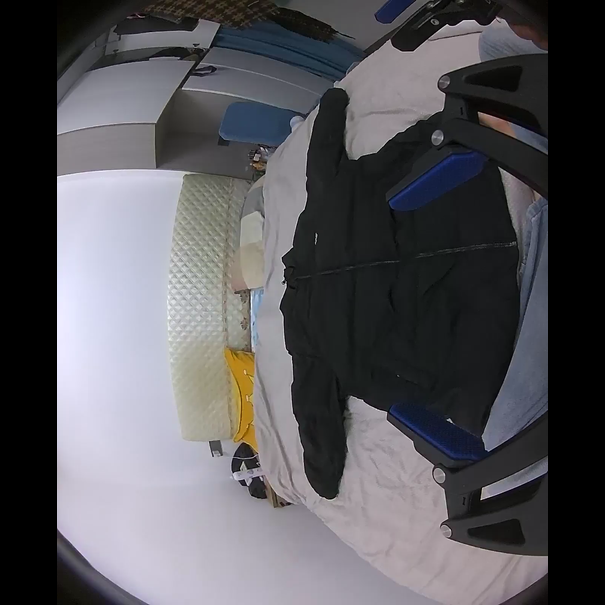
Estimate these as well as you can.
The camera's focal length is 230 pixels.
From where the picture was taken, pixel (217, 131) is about 1226 millimetres away.
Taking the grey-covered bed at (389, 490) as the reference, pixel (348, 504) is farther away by 117 millimetres.
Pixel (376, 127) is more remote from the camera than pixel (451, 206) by 168 millimetres.
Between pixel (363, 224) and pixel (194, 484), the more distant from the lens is pixel (194, 484).
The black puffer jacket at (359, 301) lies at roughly 478 millimetres from the camera.
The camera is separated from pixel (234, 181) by 1343 millimetres.
